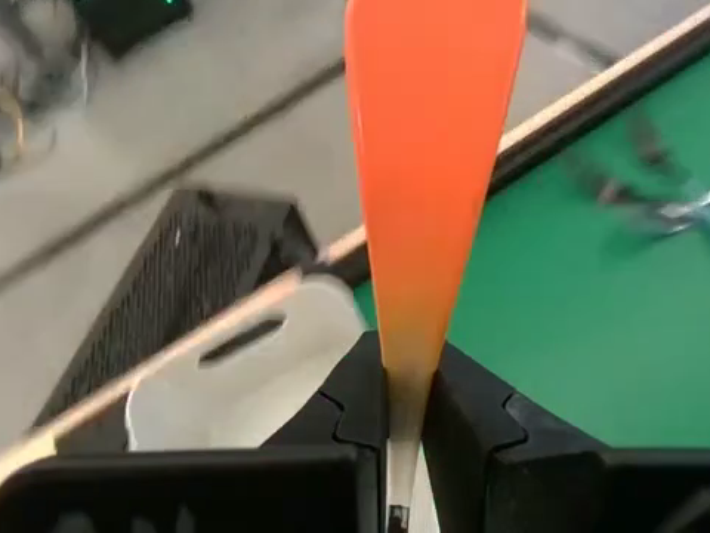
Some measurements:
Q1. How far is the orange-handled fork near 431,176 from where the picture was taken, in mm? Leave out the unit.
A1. 67

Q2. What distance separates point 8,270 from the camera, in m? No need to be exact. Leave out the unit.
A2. 1.82

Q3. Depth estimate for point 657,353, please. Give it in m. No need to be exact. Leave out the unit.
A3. 0.30

